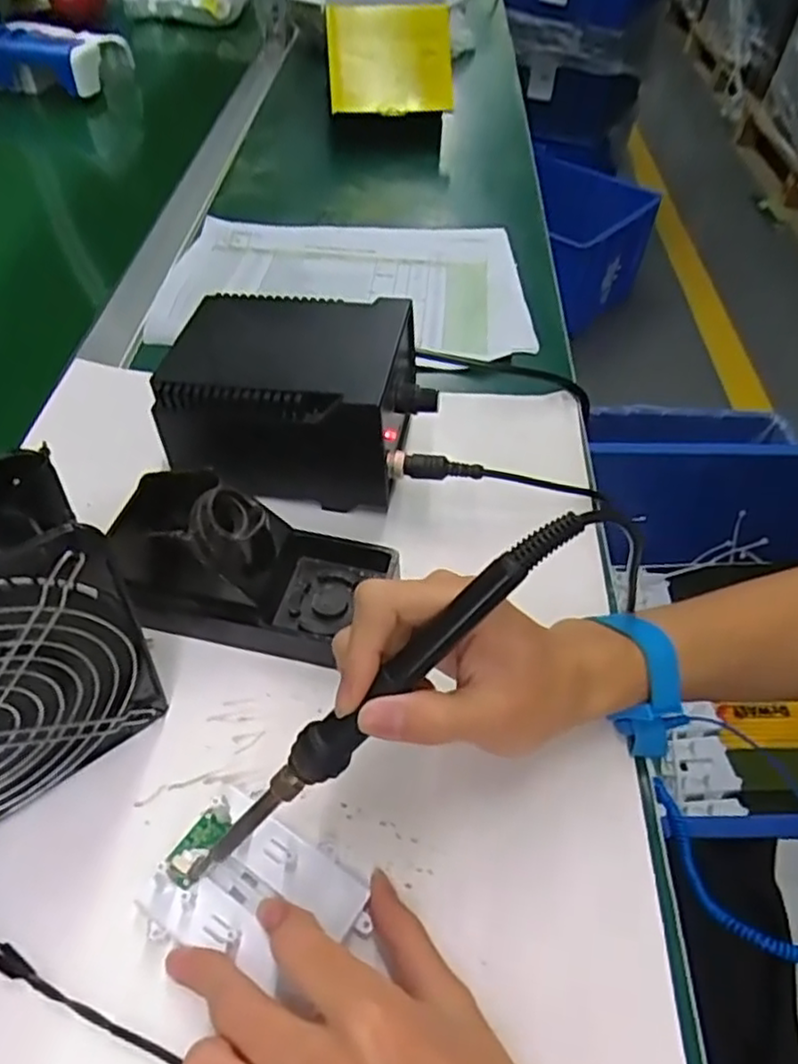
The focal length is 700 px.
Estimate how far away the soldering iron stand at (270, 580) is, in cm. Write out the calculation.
Edges: (113, 522), (348, 623)
True span parallel to the image plane: about 13.8 cm
Span in pixels = sqrt((348 - 113)^2 + (623 - 522)^2) = 256 px
Distance = focal length * true span / span in pixels = 700 * 13.8 / 256 = 37.7 cm
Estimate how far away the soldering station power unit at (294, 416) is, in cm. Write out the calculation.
Edges: (151, 409), (436, 409)
True span parallel to the image plane: about 18.2 cm
Span in pixels = 436 - 151 = 285 px
Distance = focal length * true span / span in pixels = 700 * 18.2 / 285 = 44.7 cm
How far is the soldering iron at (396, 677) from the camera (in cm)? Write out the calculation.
Edges: (179, 885), (579, 513)
True span parallel to the image plane: about 21.5 cm
Span in pixels = sqrt((579 - 179)^2 + (885 - 513)^2) = 546 px
Distance = focal length * true span / span in pixels = 700 * 21.5 / 546 = 27.6 cm
